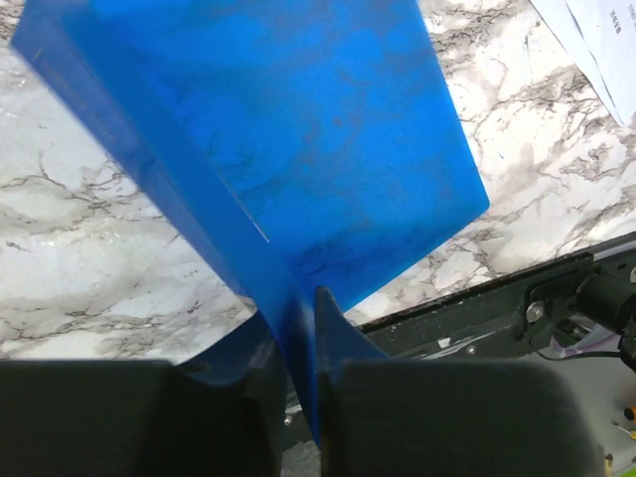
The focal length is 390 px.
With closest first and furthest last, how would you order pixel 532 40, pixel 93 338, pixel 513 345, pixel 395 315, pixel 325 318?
pixel 325 318 < pixel 93 338 < pixel 532 40 < pixel 395 315 < pixel 513 345

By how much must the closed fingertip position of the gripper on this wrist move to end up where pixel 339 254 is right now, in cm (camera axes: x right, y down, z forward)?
(2.4, -0.8, 21.9)

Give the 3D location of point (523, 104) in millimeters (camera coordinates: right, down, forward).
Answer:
(195, -134, 373)

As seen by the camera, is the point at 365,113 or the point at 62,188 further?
the point at 365,113

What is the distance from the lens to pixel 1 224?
0.265 metres

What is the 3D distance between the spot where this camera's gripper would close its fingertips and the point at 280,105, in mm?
194

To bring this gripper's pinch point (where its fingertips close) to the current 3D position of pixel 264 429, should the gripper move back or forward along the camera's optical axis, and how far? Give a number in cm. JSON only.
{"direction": "back", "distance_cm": 7.2}

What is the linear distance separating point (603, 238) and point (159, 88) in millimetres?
540

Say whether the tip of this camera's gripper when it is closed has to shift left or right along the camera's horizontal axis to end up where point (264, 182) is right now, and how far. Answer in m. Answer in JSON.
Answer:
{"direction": "left", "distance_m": 0.039}

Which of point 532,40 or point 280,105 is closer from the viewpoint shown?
point 280,105

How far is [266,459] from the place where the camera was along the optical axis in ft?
0.261

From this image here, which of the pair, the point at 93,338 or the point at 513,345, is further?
the point at 513,345

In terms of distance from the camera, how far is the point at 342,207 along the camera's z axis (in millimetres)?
349

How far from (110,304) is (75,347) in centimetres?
4.8

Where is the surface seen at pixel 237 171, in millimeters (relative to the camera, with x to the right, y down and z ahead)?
(-66, -56, 305)

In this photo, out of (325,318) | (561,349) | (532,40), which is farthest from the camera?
(561,349)

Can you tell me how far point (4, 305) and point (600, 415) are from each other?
85.8 centimetres

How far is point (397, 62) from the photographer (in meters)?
0.314

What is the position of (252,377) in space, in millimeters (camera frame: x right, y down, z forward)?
(-12, 23, 66)

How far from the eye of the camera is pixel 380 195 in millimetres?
357

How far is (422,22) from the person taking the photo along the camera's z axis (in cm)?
30.9

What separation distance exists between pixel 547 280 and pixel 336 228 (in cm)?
30.2

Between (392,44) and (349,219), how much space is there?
148 mm

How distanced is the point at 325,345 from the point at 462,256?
37.0cm

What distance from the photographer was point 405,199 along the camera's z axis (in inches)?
14.51

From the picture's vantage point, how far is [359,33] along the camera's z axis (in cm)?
29.5

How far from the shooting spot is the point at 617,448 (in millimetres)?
750
